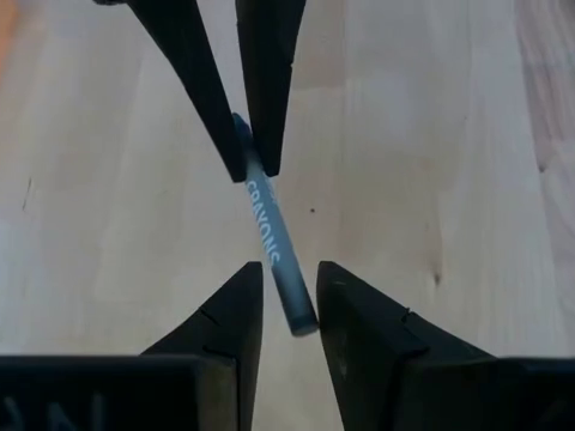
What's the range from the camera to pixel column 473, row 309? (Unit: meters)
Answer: 0.184 m
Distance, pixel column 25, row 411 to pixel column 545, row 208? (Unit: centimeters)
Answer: 21.8 cm
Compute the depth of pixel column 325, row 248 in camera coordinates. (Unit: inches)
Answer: 8.0 in
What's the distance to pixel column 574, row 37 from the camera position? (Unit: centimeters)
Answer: 22.2 cm
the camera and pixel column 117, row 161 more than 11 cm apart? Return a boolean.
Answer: true
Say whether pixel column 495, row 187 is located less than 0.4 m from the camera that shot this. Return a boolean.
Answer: true
